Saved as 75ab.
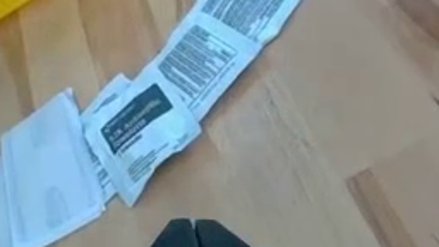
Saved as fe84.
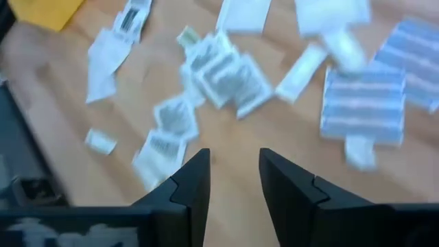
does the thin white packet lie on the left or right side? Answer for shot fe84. Right.
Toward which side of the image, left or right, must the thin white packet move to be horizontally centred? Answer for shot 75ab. Right.
